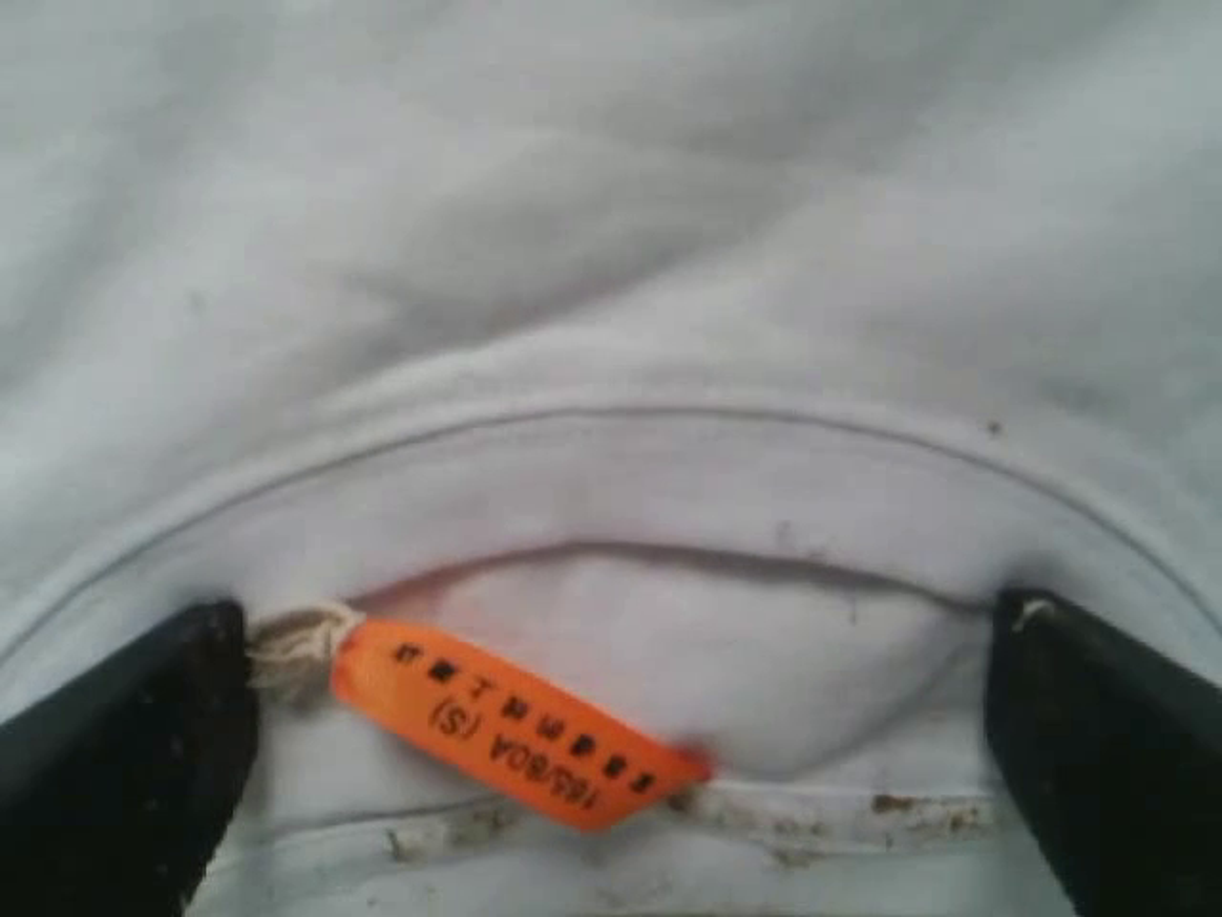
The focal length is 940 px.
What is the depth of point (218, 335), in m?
0.109
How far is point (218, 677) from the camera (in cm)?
11.0
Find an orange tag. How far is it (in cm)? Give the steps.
Position in the image: (506, 723)
Edge pixels: (337, 649), (662, 801)
Size in pixels = sqrt((662 - 337)^2 + (801 - 649)^2) = 359 px
Real size ≈ 4.5 cm
Distance = focal length * real size / size in pixels = 940 * 4.5 / 359 = 11.8 cm
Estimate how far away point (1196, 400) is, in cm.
11.3
